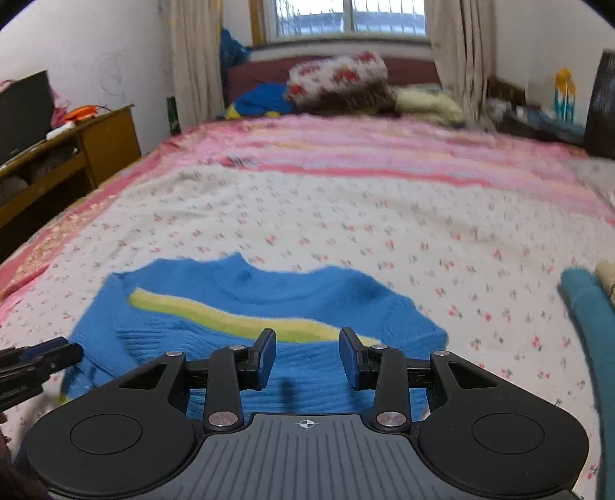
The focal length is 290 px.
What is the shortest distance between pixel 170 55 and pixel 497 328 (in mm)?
2800

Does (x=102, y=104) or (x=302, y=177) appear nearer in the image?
(x=302, y=177)

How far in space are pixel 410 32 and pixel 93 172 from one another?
7.774ft

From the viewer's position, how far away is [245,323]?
0.256 m

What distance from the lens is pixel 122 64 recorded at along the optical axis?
1.376 meters

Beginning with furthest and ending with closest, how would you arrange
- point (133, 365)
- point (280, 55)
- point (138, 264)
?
point (280, 55)
point (138, 264)
point (133, 365)

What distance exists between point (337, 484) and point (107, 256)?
1.552 ft

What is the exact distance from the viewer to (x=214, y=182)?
0.547m

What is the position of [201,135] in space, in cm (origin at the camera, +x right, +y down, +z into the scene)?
(-42.8, -52.0, 100.9)

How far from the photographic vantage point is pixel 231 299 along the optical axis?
0.944ft

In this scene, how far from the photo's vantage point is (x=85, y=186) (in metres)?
1.058

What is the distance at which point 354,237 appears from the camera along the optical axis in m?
0.387

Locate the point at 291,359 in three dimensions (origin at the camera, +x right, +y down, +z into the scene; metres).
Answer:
(-0.013, 0.072, 0.214)

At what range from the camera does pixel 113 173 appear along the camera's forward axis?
1172 mm

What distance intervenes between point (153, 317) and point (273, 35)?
8.492 feet

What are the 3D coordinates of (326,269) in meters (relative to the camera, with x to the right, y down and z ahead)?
(0.019, 0.004, 0.305)

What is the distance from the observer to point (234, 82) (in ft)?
6.230

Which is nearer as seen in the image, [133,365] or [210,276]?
[133,365]

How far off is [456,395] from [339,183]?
50.3 cm

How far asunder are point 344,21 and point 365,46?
356 mm

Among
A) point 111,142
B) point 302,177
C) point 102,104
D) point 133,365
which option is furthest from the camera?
point 102,104

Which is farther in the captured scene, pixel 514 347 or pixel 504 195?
pixel 504 195

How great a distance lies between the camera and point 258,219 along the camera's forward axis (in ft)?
1.433
